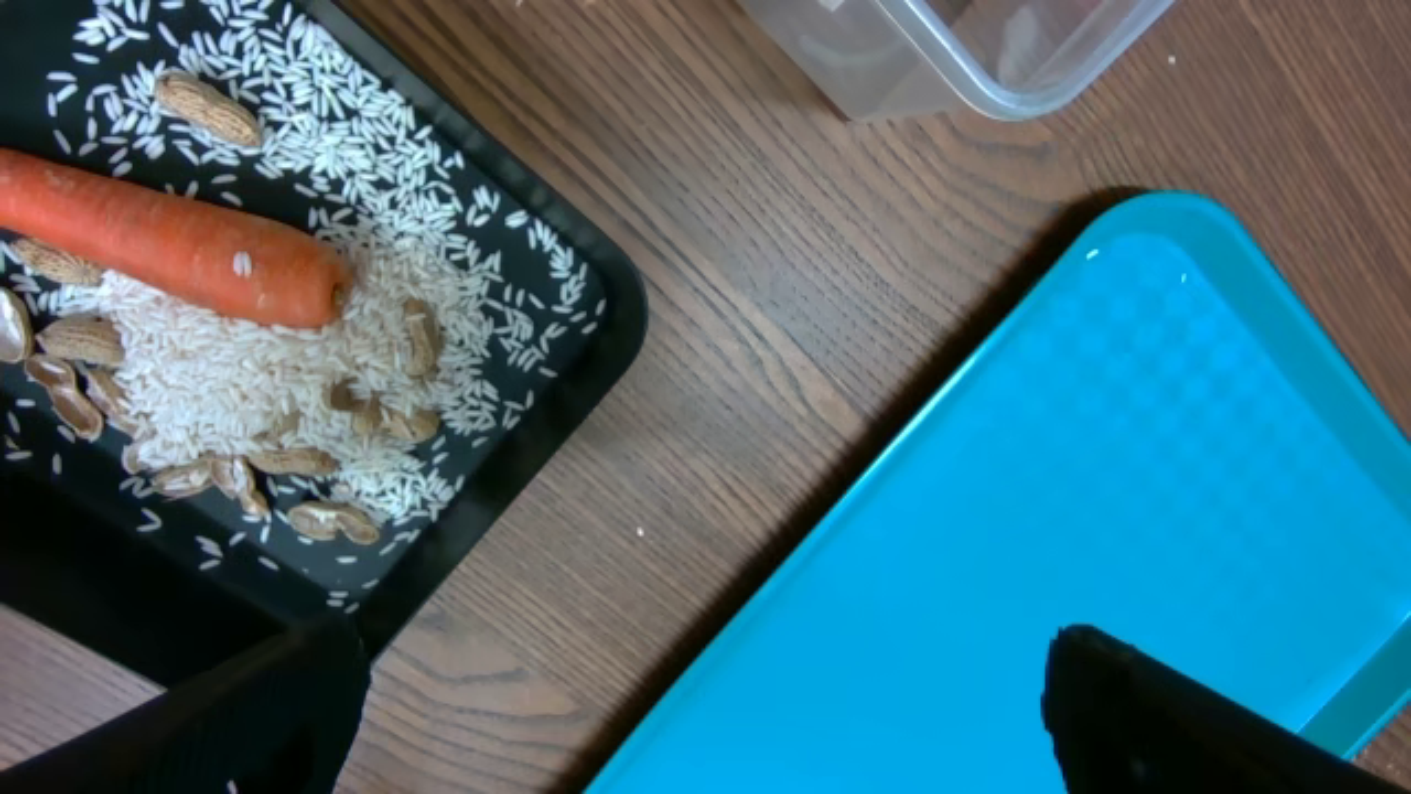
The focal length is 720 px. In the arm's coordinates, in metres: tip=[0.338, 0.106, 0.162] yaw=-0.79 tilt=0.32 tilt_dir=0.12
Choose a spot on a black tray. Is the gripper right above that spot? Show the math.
Black tray: at (100, 581)
Going straight down, the gripper lands at: (612, 396)
Error right in the image ≈ -0.161 m
Error up in the image ≈ -0.050 m
Image right, in the arm's axes = (cos(yaw), sin(yaw)) = (cos(-0.79), sin(-0.79)) = (0.704, -0.710)
Image up, in the arm's axes = (-sin(yaw), cos(yaw)) = (0.710, 0.704)
Move = error right × image right + error up × image up = -0.161 × (0.704, -0.710) + (-0.050) × (0.710, 0.704) = (-0.149, 0.079) m
New position = tip + move = (0.338, 0.106) + (-0.149, 0.079) = (0.189, 0.185) m
Length of the move = √((-0.149)² + 0.079²) = 0.169 m
Lined up (within 0.02 m)? 0.169 ≥ 0.02, so no
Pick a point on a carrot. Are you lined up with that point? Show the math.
Carrot: at (164, 239)
Going straight down, the gripper lands at: (612, 396)
Error right in the image ≈ -0.124 m
Error up in the image ≈ 0.054 m
Image right, in the arm's axes = (cos(yaw), sin(yaw)) = (cos(-0.79), sin(-0.79)) = (0.704, -0.710)
Image up, in the arm's axes = (-sin(yaw), cos(yaw)) = (0.710, 0.704)
Move = error right × image right + error up × image up = -0.124 × (0.704, -0.710) + 0.054 × (0.710, 0.704) = (-0.049, 0.126) m
New position = tip + move = (0.338, 0.106) + (-0.049, 0.126) = (0.289, 0.232) m
Length of the move = √((-0.049)² + 0.126²) = 0.135 m
Lined up (within 0.02 m)? 0.135 ≥ 0.02, so no
